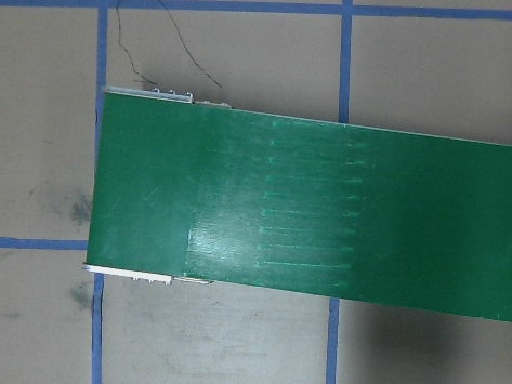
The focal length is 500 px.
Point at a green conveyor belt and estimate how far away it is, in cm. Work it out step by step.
Location: (473, 228)
Edge pixels: (374, 302), (397, 132)
Size in pixels = sqrt((397 - 374)^2 + (302 - 132)^2) = 172 px
True size ≈ 14.7 cm
Distance from the camera = focal length * true size / size in pixels = 500 * 14.7 / 172 = 42.7 cm
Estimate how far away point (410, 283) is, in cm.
43.1
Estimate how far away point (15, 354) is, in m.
0.517
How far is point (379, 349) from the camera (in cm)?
50.6
